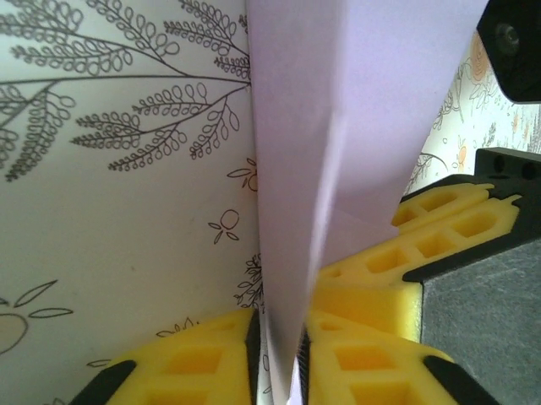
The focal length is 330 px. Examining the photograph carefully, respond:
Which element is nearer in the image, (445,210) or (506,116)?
(445,210)

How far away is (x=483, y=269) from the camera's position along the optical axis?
0.231ft

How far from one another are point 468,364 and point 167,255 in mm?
75

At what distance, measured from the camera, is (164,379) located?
5.9 centimetres

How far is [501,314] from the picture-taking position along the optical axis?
7.3 centimetres

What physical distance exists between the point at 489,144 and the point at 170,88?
0.262m

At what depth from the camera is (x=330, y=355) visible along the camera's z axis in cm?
6.5

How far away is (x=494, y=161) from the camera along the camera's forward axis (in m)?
0.123

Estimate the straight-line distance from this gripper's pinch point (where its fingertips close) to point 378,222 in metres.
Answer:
0.042

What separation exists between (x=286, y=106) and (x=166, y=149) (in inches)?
1.22

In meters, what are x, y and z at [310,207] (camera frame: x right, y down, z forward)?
(0.010, 0.001, 0.087)

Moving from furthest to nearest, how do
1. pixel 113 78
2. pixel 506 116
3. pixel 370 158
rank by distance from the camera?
pixel 506 116 > pixel 370 158 > pixel 113 78

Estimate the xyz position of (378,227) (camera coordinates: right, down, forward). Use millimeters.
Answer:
(32, 7, 100)

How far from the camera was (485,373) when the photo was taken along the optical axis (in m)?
0.077

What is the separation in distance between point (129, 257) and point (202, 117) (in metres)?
0.036

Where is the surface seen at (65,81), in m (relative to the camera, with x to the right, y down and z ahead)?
(-0.037, -0.022, 0.058)

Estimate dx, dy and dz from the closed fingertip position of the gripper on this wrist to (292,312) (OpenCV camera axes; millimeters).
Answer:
(4, -3, 0)

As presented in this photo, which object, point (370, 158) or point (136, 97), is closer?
point (136, 97)

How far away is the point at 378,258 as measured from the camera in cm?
9.2

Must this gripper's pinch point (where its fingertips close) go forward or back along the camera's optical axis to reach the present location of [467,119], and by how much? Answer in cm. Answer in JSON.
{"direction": "forward", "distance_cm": 11.5}

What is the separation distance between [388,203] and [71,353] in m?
0.089

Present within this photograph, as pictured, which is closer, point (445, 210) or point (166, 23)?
point (166, 23)

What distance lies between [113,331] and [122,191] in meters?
0.031

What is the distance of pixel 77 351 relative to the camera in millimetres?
68

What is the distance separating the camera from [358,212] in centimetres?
9.8

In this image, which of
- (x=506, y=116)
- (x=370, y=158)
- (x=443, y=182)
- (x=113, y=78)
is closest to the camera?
(x=113, y=78)

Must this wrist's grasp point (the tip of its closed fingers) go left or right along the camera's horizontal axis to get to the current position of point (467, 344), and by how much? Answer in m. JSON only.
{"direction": "right", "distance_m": 0.043}
